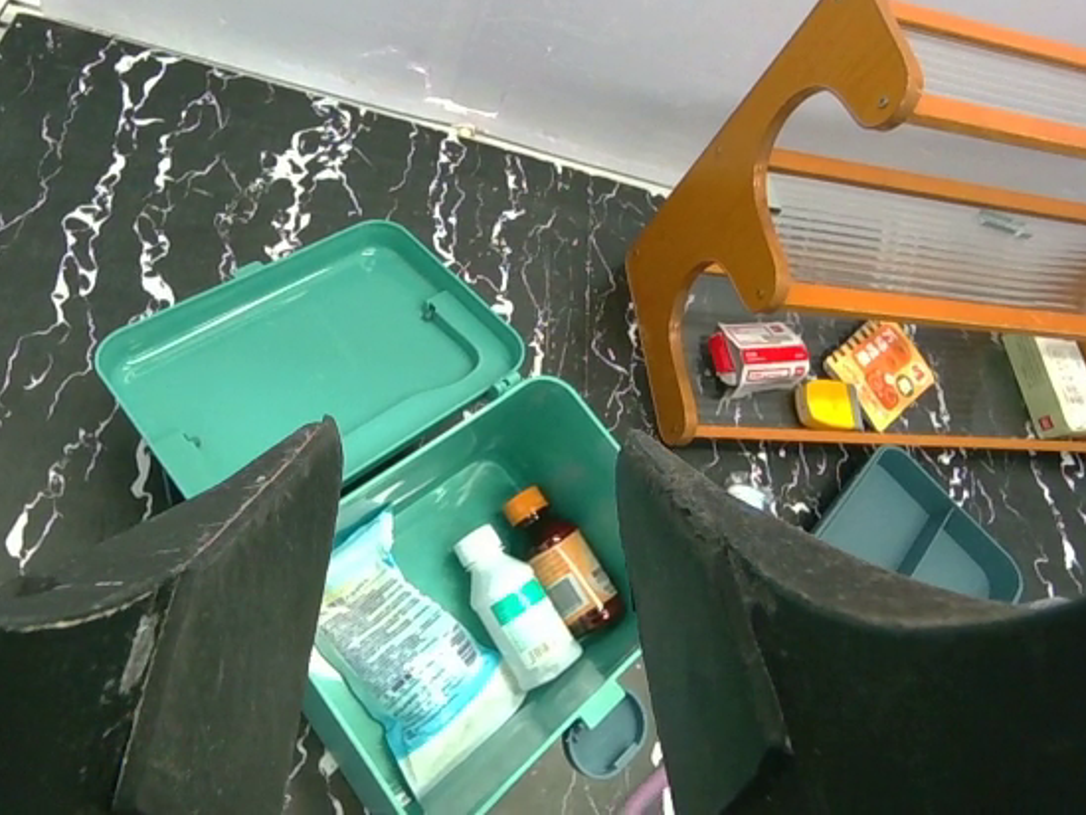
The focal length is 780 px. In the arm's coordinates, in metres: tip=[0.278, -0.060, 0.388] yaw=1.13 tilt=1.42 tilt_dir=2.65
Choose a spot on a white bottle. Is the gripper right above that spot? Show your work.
White bottle: pixel (513, 608)
Where the gripper would land: (282, 685)
Gap right in the image ~ 0.128 m
Gap up in the image ~ 0.046 m
Image right, in the arm's axes = (cos(yaw), sin(yaw)) = (cos(1.13), sin(1.13)) = (0.427, 0.904)
Image up, in the arm's axes = (-sin(yaw), cos(yaw)) = (-0.904, 0.427)
Move = gap right * image right + gap up * image up = 0.128 * (0.427, 0.904) + 0.046 * (-0.904, 0.427) = (0.013, 0.135) m
Target = tip + move = (0.278, -0.060) + (0.013, 0.135) = (0.291, 0.075) m
Length of the move = sqrt(0.013**2 + 0.135**2) = 0.136 m
Lined up (within 0.02 m)? 0.136 >= 0.02, so no
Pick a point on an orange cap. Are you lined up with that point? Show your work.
Orange cap: pixel (531, 499)
Where the gripper would land: (282, 685)
Gap right in the image ~ 0.144 m
Gap up in the image ~ 0.120 m
Image right, in the arm's axes = (cos(yaw), sin(yaw)) = (cos(1.13), sin(1.13)) = (0.427, 0.904)
Image up, in the arm's axes = (-sin(yaw), cos(yaw)) = (-0.904, 0.427)
Move = gap right * image right + gap up * image up = 0.144 * (0.427, 0.904) + 0.120 * (-0.904, 0.427) = (-0.047, 0.181) m
Target = tip + move = (0.278, -0.060) + (-0.047, 0.181) = (0.231, 0.121) m
Length of the move = sqrt((-0.047)**2 + 0.181**2) = 0.187 m
Lined up (within 0.02 m)? 0.187 >= 0.02, so no
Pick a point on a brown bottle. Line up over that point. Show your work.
Brown bottle: pixel (562, 558)
Where the gripper would land: (282, 685)
Gap right in the image ~ 0.162 m
Gap up in the image ~ 0.080 m
Image right, in the arm's axes = (cos(yaw), sin(yaw)) = (cos(1.13), sin(1.13)) = (0.427, 0.904)
Image up, in the arm's axes = (-sin(yaw), cos(yaw)) = (-0.904, 0.427)
Move = gap right * image right + gap up * image up = 0.162 * (0.427, 0.904) + 0.080 * (-0.904, 0.427) = (-0.003, 0.181) m
Target = tip + move = (0.278, -0.060) + (-0.003, 0.181) = (0.275, 0.121) m
Length of the move = sqrt((-0.003)**2 + 0.181**2) = 0.181 m
Lined up to begin with (within 0.02 m)? 0.181 >= 0.02, so no
